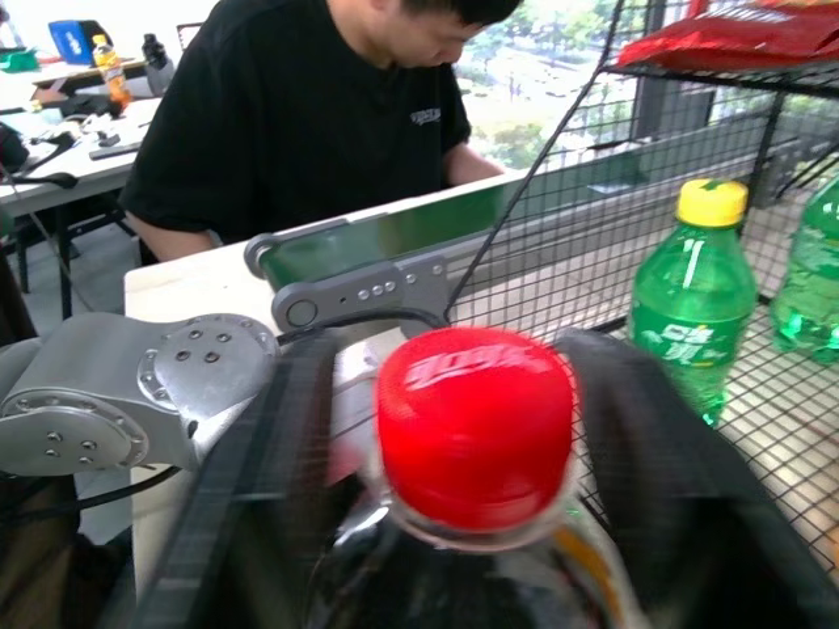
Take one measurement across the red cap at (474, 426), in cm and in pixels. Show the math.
Physical size: about 3.3 cm
Edges: (467, 550), (480, 328)
Apparent size = sqrt((480 - 467)^2 + (550 - 328)^2) = 222 px
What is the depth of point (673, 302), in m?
0.261
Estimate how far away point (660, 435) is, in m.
0.068
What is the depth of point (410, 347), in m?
0.080
